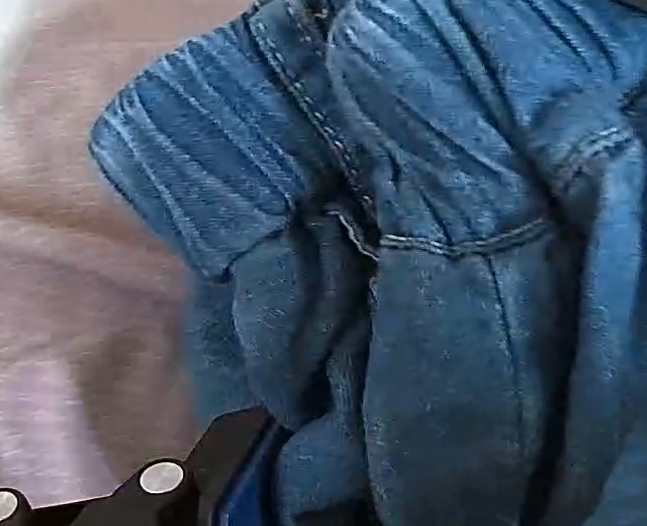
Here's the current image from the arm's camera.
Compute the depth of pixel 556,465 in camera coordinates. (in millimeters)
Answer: 104
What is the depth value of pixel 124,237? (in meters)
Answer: 0.164
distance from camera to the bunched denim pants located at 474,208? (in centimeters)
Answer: 9.9
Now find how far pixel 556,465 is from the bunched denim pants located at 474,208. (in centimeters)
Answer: 5.1
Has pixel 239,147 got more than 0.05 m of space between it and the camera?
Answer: yes
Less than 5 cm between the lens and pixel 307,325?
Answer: no
